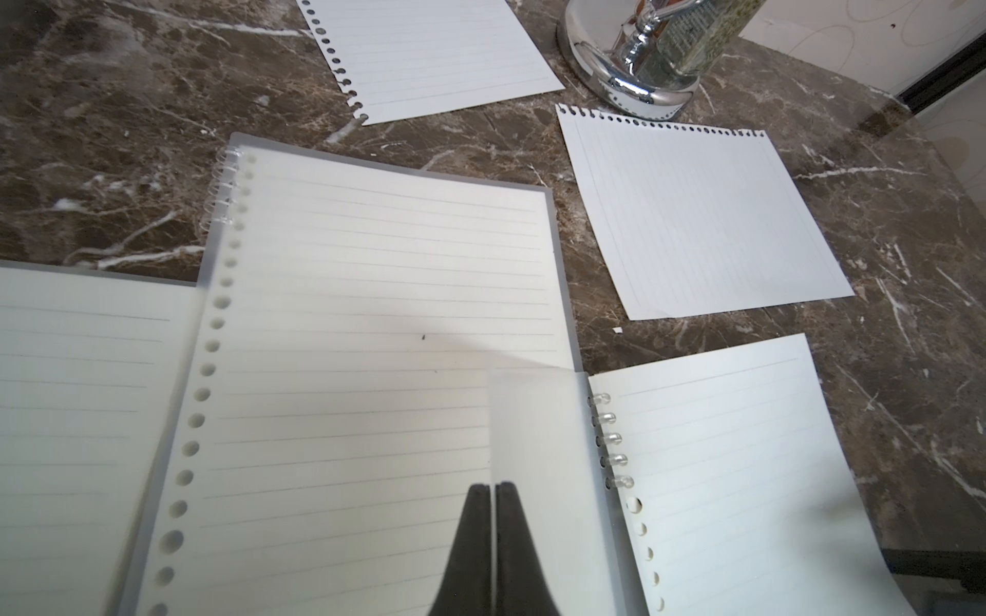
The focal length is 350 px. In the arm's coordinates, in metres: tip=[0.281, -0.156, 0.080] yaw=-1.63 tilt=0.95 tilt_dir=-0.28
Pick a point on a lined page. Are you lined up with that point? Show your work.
Lined page: pixel (419, 56)
Going straight down, the gripper lands at: (445, 495)
Error right in the image ≈ -0.034 m
Error up in the image ≈ 0.275 m
Image right, in the arm's axes = (cos(yaw), sin(yaw)) = (cos(-1.63), sin(-1.63)) = (-0.059, -0.998)
Image up, in the arm's axes = (-sin(yaw), cos(yaw)) = (0.998, -0.059)
Move = error right × image right + error up × image up = -0.034 × (-0.059, -0.998) + 0.275 × (0.998, -0.059) = (0.276, 0.018) m
Goal = tip + move = (0.281, -0.156) + (0.276, 0.018) = (0.557, -0.138) m
Length of the move = √(0.276² + 0.018²) = 0.277 m
Lined up (within 0.02 m)? 0.277 ≥ 0.02, so no
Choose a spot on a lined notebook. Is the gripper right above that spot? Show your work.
Lined notebook: pixel (385, 285)
Going straight down, the gripper lands at: (445, 495)
Error right in the image ≈ -0.036 m
Error up in the image ≈ 0.091 m
Image right, in the arm's axes = (cos(yaw), sin(yaw)) = (cos(-1.63), sin(-1.63)) = (-0.059, -0.998)
Image up, in the arm's axes = (-sin(yaw), cos(yaw)) = (0.998, -0.059)
Move = error right × image right + error up × image up = -0.036 × (-0.059, -0.998) + 0.091 × (0.998, -0.059) = (0.093, 0.031) m
Goal = tip + move = (0.281, -0.156) + (0.093, 0.031) = (0.374, -0.125) m
Length of the move = √(0.093² + 0.031²) = 0.098 m
Lined up (within 0.02 m)? 0.098 ≥ 0.02, so no
